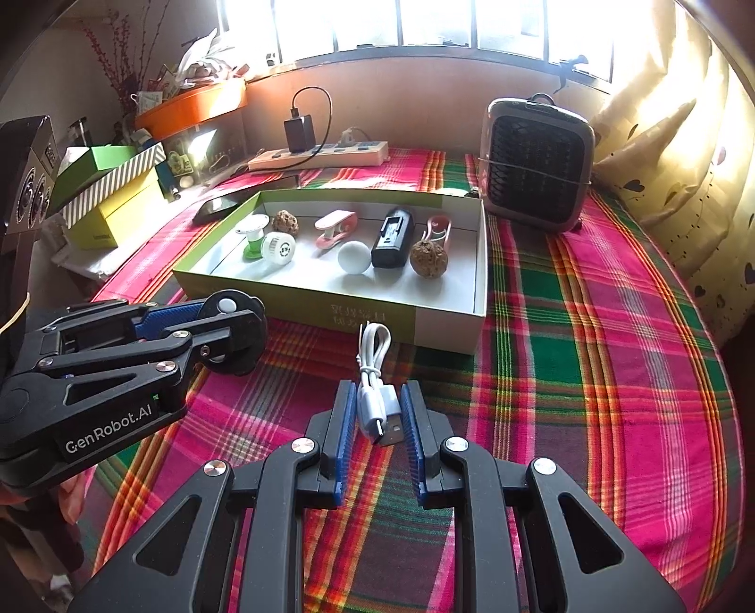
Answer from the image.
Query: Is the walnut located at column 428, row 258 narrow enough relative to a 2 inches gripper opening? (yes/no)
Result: Yes.
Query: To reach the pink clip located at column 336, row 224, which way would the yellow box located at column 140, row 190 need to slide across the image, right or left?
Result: right
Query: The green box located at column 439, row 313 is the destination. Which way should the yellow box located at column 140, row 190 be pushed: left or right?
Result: right
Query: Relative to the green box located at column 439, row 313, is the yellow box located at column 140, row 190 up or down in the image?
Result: up
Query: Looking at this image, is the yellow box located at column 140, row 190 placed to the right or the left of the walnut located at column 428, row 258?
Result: left
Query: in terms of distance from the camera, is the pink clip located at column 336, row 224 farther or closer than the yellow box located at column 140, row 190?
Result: closer
